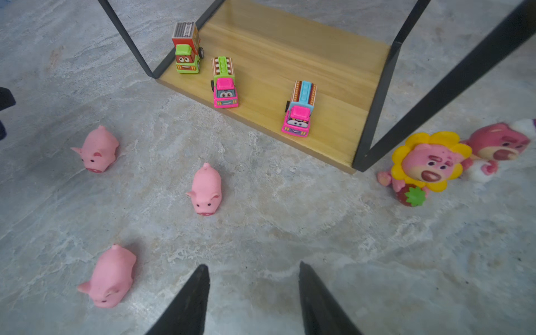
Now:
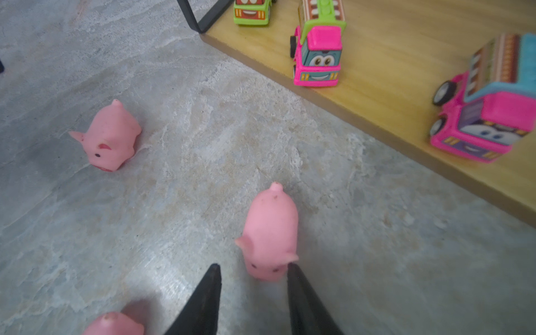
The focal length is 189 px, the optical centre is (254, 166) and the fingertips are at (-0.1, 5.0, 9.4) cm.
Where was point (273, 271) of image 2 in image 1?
[208, 205]
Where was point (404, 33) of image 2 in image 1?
[273, 76]
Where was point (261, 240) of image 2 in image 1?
[200, 191]
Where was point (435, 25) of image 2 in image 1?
[287, 71]
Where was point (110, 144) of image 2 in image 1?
[101, 152]
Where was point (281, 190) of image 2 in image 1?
[209, 163]
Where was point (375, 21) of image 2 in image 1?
[259, 69]
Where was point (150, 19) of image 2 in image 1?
[115, 68]
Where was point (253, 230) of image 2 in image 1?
[196, 187]
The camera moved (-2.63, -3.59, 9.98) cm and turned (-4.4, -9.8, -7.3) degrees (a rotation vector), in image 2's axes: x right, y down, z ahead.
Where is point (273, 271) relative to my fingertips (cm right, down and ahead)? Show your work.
Match in image 1: (208, 205)
Lens distortion: small
Without the rotation = (208, 205) rotated by (4.4, 9.8, 7.3) degrees = (238, 185)
Parallax in y = 185 - 271 = -86 px
Pixels from centre = 185 - 166 = 19 px
Depth = (focal length * move down - pixels from centre * move ahead) / parallax = (189 * (-3.59) - 19 * 9.98) / (-86) = (-678.51 - 189.62) / (-86) = -868.13 / (-86) = 10.1 cm
Right of the camera ≈ 1.1 cm
Down from the camera ≈ 5.3 cm
From the fingertips = (right, down, depth) - fingertips = (1.1, 5.3, 10.1) - (-0.1, 5.0, 9.4) = (1.2, 0.3, 0.7) cm
Between the fingers? yes
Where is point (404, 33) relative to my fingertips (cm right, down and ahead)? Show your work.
Match in image 1: (273, 76)
Lens distortion: small
Without the rotation = (273, 76) rotated by (4.4, 9.8, 7.3) degrees = (321, 59)
Parallax in x = 321 - 404 = -83 px
Pixels from centre = 321 - 254 = 67 px
Depth = (focal length * move right - pixels from centre * move ahead) / parallax = (189 * (-2.63) - 67 * 9.98) / (-83) = (-497.07 - 668.66) / (-83) = -1165.73 / (-83) = 14.0 cm
Right of the camera ≈ 11.3 cm
Down from the camera ≈ -9.3 cm
From the fingertips = (right, down, depth) - fingertips = (11.3, -9.3, 14.0) - (-0.1, 5.0, 9.4) = (11.4, -14.3, 4.6) cm
Between the fingers? no
